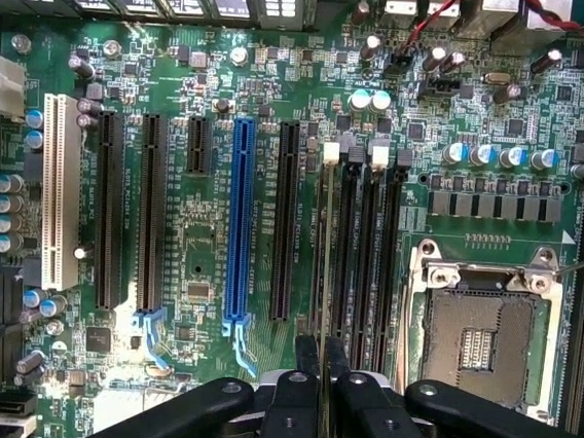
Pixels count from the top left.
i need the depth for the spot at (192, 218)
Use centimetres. 18.8
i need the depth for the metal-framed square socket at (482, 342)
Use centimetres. 19.1
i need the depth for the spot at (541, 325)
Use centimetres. 19.2
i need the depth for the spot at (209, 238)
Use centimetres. 18.8
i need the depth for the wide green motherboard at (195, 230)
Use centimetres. 18.8
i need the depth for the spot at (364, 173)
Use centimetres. 18.6
